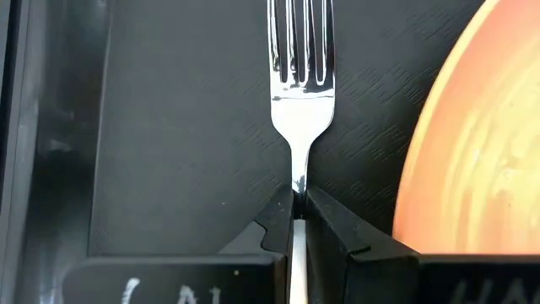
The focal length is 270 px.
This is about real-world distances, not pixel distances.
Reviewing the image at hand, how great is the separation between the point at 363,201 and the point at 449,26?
0.074 metres

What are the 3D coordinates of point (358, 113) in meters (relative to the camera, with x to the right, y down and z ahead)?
(0.035, -0.017, 0.110)

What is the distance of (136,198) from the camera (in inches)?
5.02

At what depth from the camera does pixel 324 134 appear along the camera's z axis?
0.112 meters

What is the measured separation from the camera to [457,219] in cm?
8.5

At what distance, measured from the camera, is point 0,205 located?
129 mm

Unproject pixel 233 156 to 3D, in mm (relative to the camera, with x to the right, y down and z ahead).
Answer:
(-17, 1, 122)

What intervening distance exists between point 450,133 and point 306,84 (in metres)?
0.052

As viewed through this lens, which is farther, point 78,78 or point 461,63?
point 78,78

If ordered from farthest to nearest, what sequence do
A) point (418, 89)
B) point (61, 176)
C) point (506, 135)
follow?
point (61, 176), point (418, 89), point (506, 135)

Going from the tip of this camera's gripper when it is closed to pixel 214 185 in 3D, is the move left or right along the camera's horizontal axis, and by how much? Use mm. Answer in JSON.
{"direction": "left", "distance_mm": 36}

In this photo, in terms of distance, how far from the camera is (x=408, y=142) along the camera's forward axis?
0.344 feet

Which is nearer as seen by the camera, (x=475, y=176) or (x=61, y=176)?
(x=475, y=176)

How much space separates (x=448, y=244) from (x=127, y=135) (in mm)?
136

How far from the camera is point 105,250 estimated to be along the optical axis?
0.130m

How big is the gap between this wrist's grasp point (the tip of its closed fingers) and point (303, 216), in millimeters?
6

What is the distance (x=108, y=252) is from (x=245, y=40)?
0.388ft

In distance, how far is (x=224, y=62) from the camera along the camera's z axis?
0.124 m

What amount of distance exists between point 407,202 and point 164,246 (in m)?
0.106

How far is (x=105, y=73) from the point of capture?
13.0 centimetres

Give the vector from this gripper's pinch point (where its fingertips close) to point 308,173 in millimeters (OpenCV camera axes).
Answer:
(5, -11, 3)

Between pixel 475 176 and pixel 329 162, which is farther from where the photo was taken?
pixel 329 162

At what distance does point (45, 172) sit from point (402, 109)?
0.159 metres

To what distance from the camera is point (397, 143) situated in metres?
0.106

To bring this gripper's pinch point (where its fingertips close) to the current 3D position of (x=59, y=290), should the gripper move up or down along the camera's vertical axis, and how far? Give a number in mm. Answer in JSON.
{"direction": "down", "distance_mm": 41}

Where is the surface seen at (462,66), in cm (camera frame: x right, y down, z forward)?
(6.0, -2.8, 8.5)

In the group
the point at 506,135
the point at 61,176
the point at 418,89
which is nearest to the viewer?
the point at 506,135
